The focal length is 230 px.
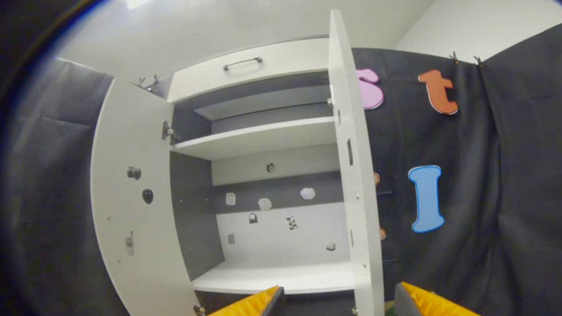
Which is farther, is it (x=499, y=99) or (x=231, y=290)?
(x=499, y=99)

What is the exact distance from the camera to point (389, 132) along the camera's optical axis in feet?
2.64

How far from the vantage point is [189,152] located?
0.69 metres

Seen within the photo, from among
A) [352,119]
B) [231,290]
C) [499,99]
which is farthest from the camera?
[499,99]

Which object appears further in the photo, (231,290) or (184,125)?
(184,125)

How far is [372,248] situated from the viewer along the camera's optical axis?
208mm

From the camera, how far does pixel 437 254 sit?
686 mm

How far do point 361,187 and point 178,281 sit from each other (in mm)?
566

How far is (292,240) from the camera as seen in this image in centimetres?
77.2

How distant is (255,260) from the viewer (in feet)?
2.54

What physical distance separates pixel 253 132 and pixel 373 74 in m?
0.63

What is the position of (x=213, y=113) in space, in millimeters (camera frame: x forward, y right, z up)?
(802, -262, 198)

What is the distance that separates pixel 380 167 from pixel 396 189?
0.390 ft

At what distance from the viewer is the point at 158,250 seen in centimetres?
45.0

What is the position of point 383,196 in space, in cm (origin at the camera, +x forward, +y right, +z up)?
(77.8, 39.9, -16.6)

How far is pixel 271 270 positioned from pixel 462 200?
0.86 metres

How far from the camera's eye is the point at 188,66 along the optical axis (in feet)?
2.12

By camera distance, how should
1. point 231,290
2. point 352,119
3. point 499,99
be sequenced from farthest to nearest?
point 499,99 > point 231,290 > point 352,119

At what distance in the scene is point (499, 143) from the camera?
0.66 m

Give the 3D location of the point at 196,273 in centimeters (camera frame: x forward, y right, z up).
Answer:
(58.4, -29.6, -38.7)

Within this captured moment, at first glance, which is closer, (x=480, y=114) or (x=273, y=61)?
(x=273, y=61)

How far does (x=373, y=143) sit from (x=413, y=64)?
52.3 centimetres

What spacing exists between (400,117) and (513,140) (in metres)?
0.57
